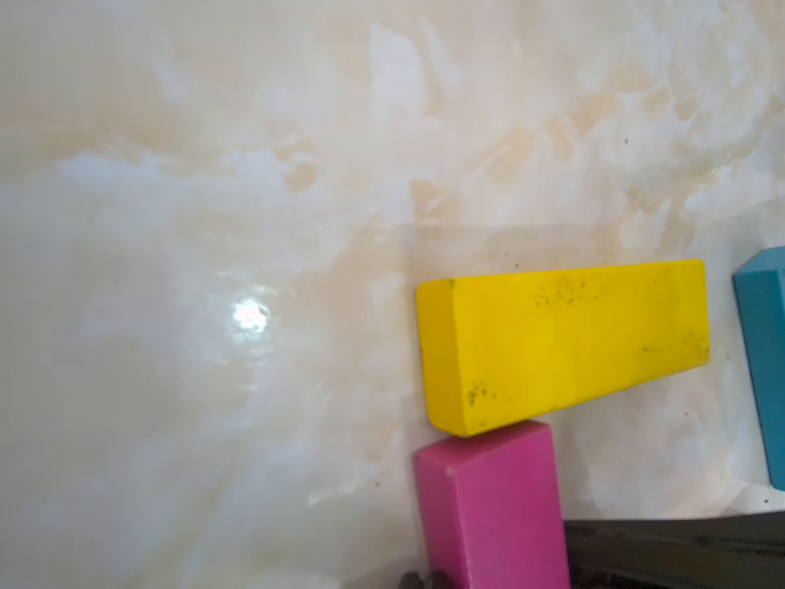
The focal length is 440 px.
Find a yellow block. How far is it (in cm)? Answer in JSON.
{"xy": [560, 339], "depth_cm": 9.8}
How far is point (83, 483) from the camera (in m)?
0.067
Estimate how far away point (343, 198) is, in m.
0.088
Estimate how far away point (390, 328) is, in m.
0.094
